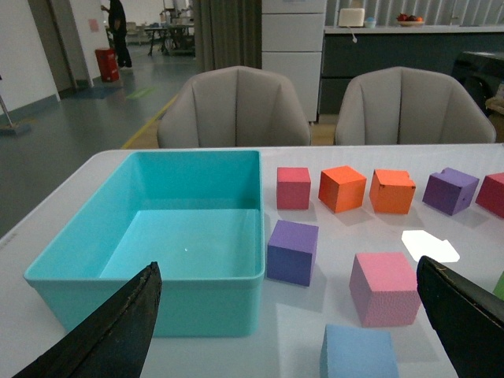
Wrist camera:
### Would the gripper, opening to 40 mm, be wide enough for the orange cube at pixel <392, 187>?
No.

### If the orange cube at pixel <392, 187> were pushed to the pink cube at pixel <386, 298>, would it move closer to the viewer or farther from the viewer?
Closer.

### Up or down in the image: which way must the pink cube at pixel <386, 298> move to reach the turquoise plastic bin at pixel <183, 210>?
Up.

